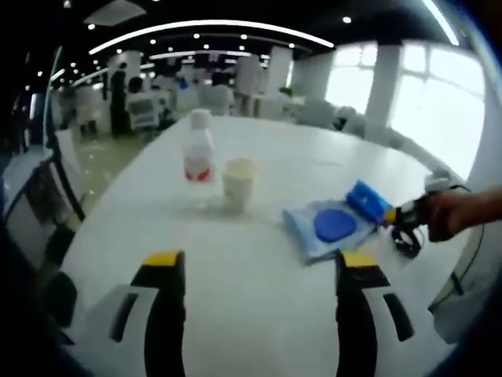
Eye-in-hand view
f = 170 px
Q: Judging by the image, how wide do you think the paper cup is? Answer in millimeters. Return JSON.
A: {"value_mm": 51}
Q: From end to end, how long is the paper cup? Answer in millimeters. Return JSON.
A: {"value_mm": 102}
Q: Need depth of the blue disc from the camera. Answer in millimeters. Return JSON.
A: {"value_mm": 295}
